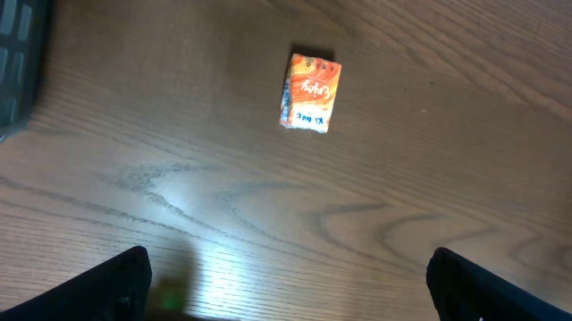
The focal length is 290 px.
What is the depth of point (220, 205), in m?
0.331
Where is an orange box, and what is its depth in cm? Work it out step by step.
Pixel: (313, 78)
Endpoints: (303, 127), (316, 58)
Size in the image = √((316 − 303)² + (127 − 58)²) = 70 px
Actual size ≈ 7.2 cm
Distance from the camera = focal length × actual size / size in the image = 290 × 7.2 / 70 = 29.8 cm
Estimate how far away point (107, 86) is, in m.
0.287
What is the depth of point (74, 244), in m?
0.305
